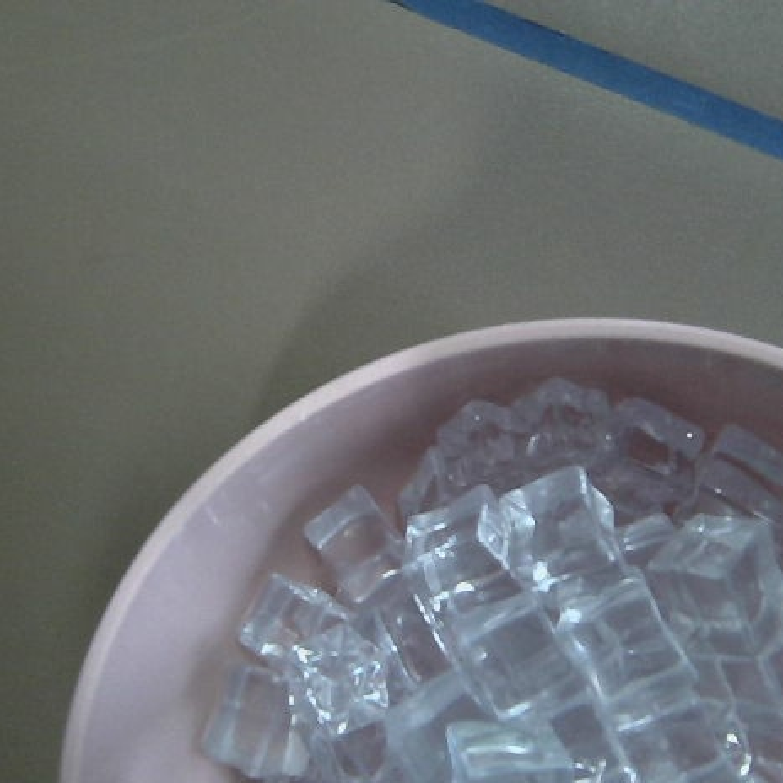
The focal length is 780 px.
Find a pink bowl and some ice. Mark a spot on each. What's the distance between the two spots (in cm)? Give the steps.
Pink bowl: pixel (161, 653), depth ~ 17.3 cm
Ice: pixel (507, 766), depth ~ 17.7 cm
Difference across the image ~ 8.2 cm
Depth difference = 17.7 - 17.3 = 0.4 cm
Total distance = sqrt(difference across the image**2 + depth difference**2) = sqrt(8.2**2 + 0.4**2) = 8.2 cm
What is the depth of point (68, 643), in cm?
25.2
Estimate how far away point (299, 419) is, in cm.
14.2
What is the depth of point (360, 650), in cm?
19.2
